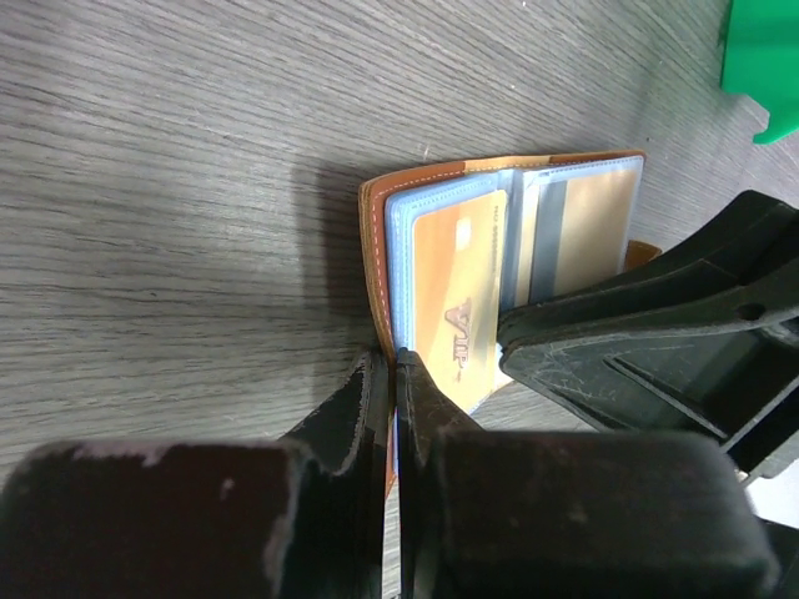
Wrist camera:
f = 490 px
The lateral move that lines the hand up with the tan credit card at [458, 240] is 0.023m to the right.
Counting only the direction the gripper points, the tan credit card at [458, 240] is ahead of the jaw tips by 0.037m.
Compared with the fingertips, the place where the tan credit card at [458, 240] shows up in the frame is higher.
